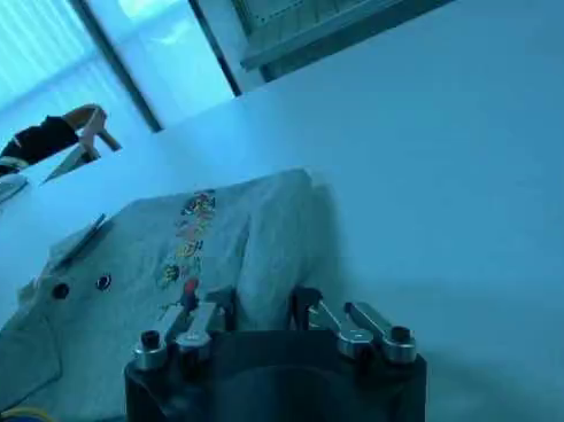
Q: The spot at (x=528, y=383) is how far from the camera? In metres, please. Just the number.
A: 0.141
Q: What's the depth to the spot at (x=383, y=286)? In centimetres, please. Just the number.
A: 19.7
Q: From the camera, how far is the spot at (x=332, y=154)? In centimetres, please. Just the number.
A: 33.2
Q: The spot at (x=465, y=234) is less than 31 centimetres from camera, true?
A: Yes
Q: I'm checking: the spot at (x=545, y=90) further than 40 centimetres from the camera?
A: No
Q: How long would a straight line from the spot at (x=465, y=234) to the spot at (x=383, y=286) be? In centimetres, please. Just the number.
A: 5.1
